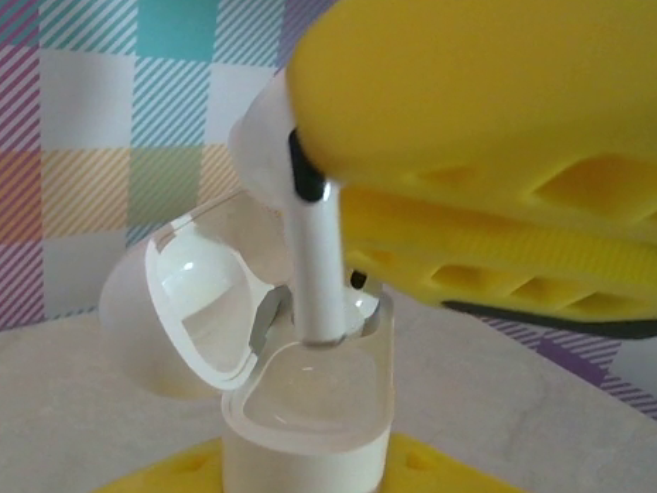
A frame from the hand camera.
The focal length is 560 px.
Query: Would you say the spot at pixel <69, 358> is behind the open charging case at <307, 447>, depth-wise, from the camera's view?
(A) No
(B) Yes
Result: B
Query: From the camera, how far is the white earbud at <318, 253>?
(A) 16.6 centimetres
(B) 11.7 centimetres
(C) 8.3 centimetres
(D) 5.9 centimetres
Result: D
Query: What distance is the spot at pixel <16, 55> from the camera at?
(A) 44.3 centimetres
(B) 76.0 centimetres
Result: A
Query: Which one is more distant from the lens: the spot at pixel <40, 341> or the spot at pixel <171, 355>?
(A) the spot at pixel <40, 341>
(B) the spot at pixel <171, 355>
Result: A
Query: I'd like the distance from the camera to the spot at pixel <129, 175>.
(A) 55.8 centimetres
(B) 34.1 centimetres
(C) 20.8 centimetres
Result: A
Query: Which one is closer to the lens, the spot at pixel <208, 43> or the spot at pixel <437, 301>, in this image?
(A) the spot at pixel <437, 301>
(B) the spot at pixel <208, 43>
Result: A
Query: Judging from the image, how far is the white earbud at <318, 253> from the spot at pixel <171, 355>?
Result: 1.9 centimetres
